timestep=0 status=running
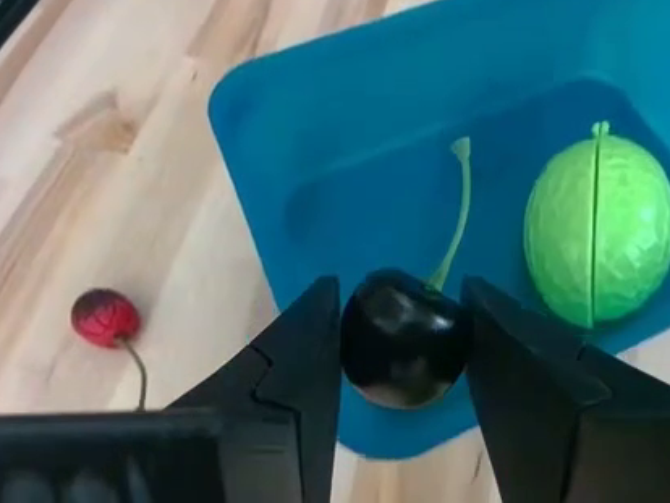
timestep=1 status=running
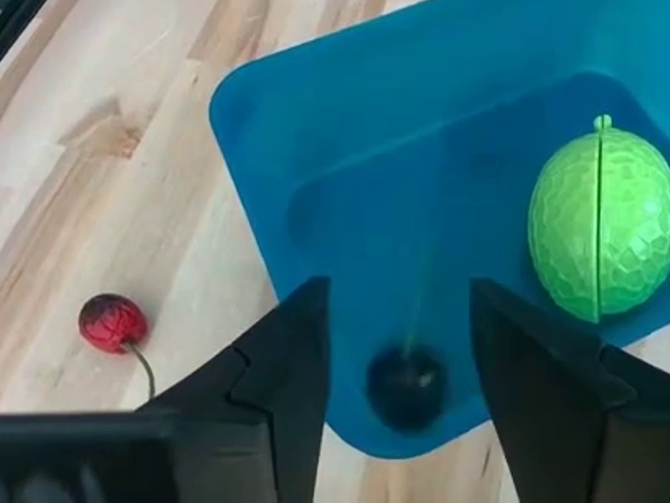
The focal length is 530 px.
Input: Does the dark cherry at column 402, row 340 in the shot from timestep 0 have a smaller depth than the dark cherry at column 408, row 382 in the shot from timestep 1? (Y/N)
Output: Y.
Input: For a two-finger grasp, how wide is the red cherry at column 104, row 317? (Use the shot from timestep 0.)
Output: 0.024 meters.
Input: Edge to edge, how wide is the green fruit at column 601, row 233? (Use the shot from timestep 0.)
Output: 0.057 meters.
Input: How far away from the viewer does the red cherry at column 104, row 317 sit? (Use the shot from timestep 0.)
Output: 0.184 meters.
